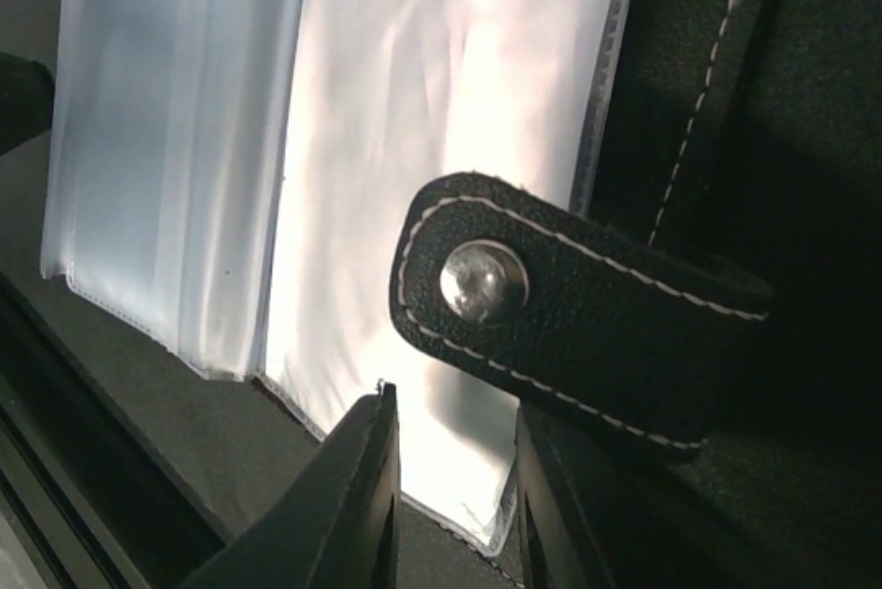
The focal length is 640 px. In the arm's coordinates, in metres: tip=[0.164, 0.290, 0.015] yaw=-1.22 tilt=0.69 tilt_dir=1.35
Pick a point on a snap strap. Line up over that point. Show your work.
Snap strap: at (571, 309)
Where the gripper would land: (485, 410)
Offset right in the image: about 0.025 m
Offset up in the image: about 0.026 m
Image right, in the arm's axes = (cos(yaw), sin(yaw)) = (cos(-1.22), sin(-1.22)) = (0.344, -0.939)
Image up, in the arm's axes = (-sin(yaw), cos(yaw)) = (0.939, 0.344)
Move = offset right * image right + offset up * image up = 0.025 * (0.344, -0.939) + 0.026 * (0.939, 0.344) = (0.033, -0.015) m
Goal = tip + move = (0.164, 0.290) + (0.033, -0.015) = (0.197, 0.275) m
Length of the move = sqrt(0.033^2 + (-0.015)^2) = 0.036 m
Lined up before the move (within 0.02 m)? 0.036 >= 0.02, so no
